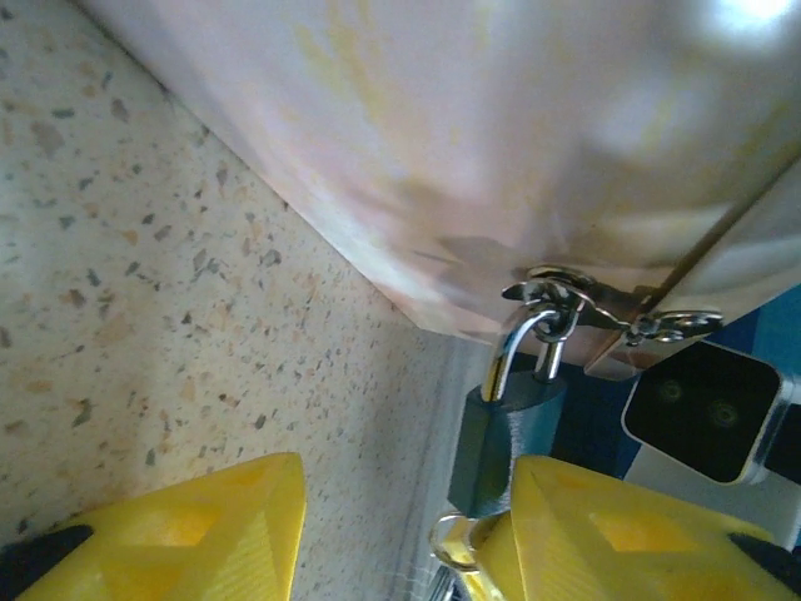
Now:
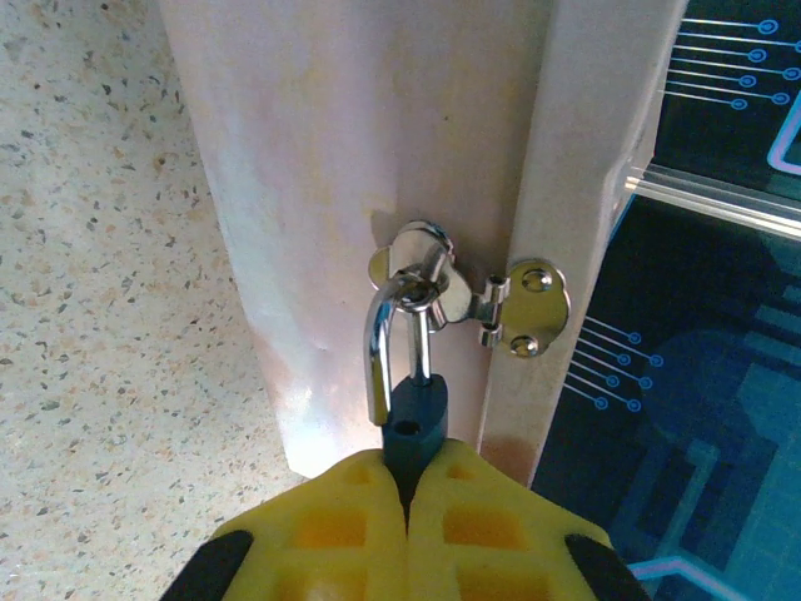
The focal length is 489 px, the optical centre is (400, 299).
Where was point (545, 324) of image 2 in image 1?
moved
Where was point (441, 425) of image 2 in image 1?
on the gripper
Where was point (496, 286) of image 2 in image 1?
moved
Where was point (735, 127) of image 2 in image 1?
out of view
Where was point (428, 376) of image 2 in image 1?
moved
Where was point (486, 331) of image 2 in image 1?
moved
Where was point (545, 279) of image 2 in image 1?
moved
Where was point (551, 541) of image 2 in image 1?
on the gripper
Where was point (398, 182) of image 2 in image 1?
moved
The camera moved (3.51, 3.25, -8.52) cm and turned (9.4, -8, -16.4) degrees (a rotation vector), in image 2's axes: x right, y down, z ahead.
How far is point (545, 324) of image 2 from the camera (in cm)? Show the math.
Same point in image 1: it moved, so can't triangulate
Depth ≈ 8.8 cm
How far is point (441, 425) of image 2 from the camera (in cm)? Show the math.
Same point in image 1: it moves with the camera, so can't triangulate
Depth ≈ 8.8 cm
